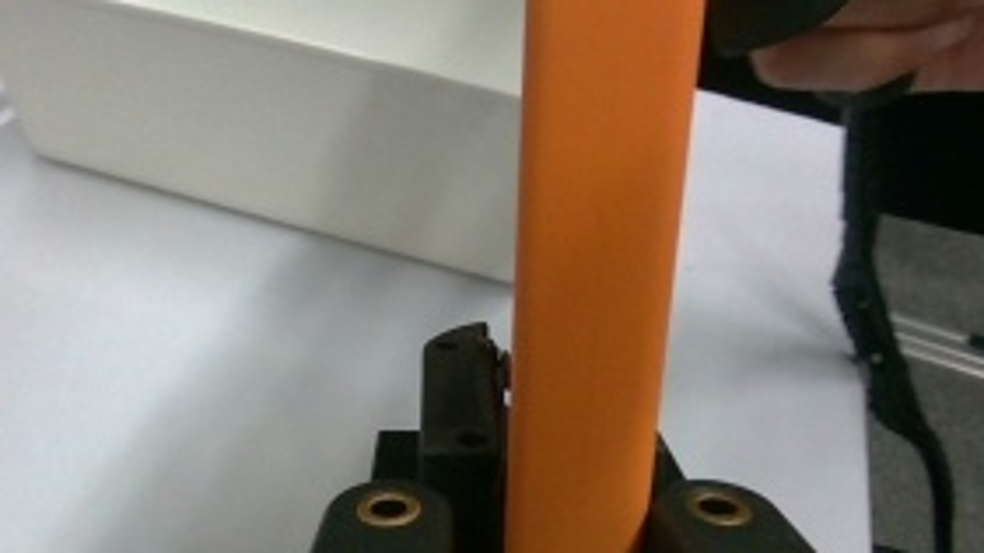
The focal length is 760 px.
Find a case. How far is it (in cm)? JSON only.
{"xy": [597, 295], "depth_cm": 6.7}
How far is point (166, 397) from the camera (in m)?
0.281
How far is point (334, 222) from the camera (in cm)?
33.8
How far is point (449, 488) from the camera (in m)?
0.086
